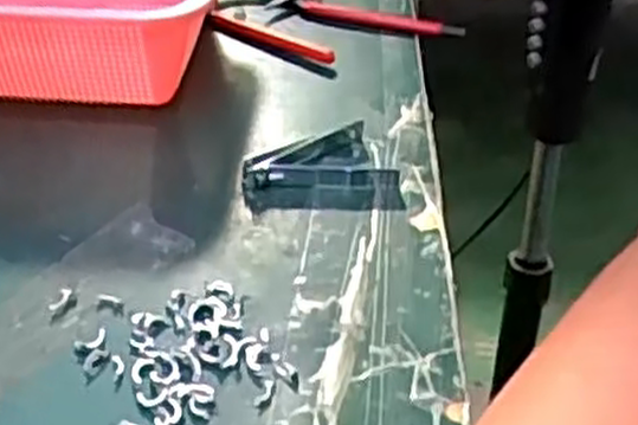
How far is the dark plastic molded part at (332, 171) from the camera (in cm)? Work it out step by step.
Edges: (241, 175), (400, 173)
True size: about 8.1 cm
Apparent size = sqrt((400 - 241)^2 + (175 - 173)^2) = 159 px
Focal length: about 920 px
Depth = focal length * true size / apparent size = 920 * 8.1 / 159 = 46.9 cm
